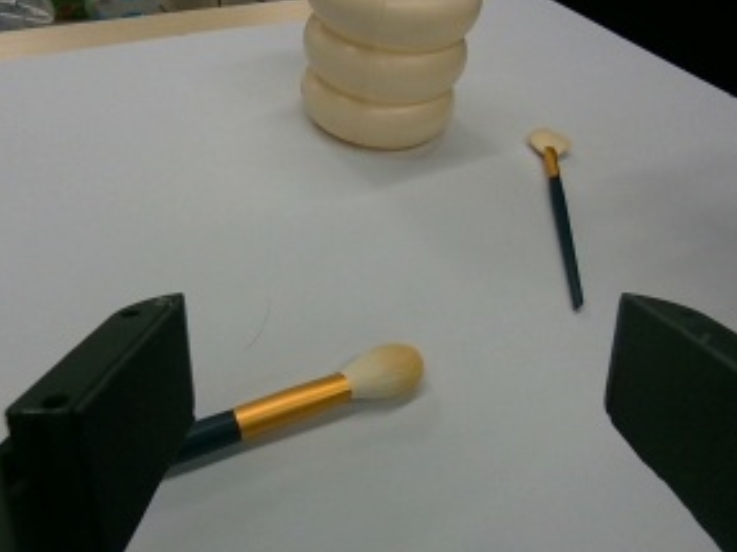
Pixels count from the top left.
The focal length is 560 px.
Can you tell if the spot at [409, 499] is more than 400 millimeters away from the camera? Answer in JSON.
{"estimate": false}
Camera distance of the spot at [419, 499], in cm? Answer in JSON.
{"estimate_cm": 20.6}
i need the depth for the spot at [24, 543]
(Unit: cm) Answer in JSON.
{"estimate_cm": 6.3}
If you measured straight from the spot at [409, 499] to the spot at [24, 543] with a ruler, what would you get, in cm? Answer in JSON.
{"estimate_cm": 16.1}
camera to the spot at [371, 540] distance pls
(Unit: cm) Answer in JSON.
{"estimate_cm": 19.3}
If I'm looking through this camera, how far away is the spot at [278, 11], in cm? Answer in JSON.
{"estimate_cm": 56.7}
